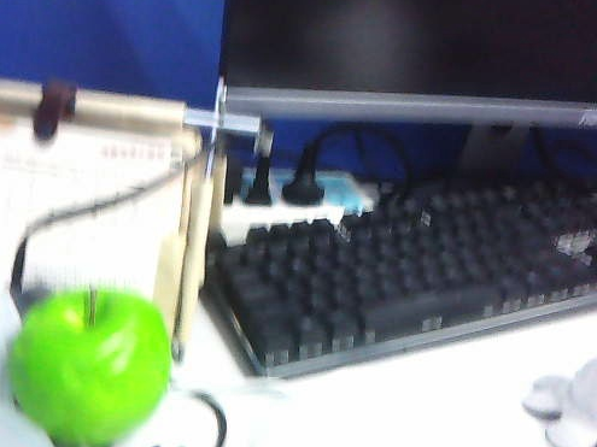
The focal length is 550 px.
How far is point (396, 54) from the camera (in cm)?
39.5
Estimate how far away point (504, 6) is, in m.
0.39
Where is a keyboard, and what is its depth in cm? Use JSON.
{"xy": [445, 265], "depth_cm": 41.8}
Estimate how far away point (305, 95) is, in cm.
40.0
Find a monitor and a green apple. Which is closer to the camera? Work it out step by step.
Monitor: at (370, 34), depth ≈ 38.5 cm
Green apple: at (88, 377), depth ≈ 24.9 cm
Comparison: 24.9 < 38.5
Answer: green apple
